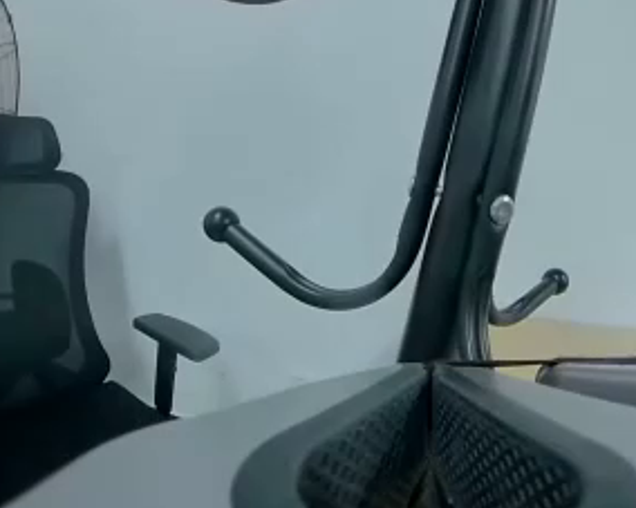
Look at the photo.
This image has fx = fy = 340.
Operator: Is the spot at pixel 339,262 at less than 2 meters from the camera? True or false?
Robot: true
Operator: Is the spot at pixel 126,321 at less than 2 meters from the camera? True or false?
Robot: true
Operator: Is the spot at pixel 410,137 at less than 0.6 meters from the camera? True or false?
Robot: false
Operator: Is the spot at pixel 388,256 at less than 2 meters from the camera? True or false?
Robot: true
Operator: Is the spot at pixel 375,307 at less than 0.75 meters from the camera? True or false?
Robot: false
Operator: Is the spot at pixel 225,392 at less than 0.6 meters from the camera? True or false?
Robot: false
